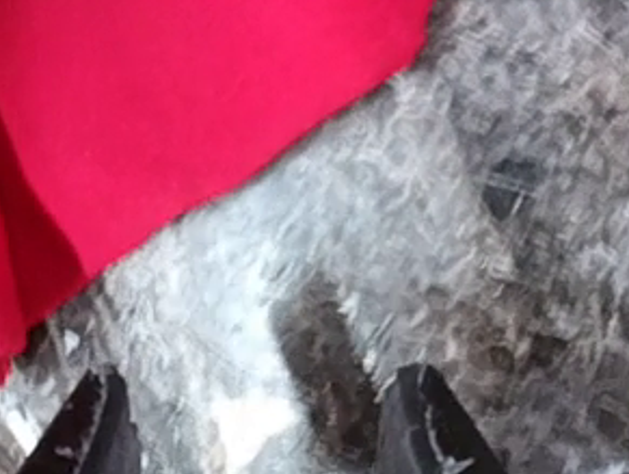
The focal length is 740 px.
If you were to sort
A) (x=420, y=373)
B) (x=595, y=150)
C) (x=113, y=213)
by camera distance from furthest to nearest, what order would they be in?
(x=113, y=213)
(x=595, y=150)
(x=420, y=373)

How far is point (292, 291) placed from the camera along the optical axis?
0.117 metres

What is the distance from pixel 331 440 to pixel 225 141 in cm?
5.1

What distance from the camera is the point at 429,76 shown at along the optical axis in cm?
10.6

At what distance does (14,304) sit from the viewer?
4.75 inches

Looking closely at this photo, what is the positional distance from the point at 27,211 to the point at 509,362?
0.085 m

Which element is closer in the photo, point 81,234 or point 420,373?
point 420,373

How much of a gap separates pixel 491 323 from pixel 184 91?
0.195 feet

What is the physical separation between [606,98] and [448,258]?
0.033 meters

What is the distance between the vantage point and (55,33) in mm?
119

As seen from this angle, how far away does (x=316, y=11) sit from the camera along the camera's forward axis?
0.105 m

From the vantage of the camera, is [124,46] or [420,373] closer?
[420,373]

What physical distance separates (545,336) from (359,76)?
47 mm

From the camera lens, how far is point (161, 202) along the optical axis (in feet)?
0.391

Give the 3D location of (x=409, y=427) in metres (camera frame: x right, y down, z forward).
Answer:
(0.010, 0.020, 0.076)

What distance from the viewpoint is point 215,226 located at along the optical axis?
0.120m

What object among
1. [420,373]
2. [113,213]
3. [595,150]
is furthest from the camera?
[113,213]

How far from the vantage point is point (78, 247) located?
0.125m

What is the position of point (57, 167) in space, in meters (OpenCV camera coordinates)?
(-0.044, -0.011, 0.122)

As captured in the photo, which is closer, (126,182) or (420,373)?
(420,373)

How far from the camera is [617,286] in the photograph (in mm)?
103

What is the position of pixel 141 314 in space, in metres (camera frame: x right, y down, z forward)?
(-0.030, 0.014, 0.126)

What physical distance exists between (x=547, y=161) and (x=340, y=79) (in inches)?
1.29
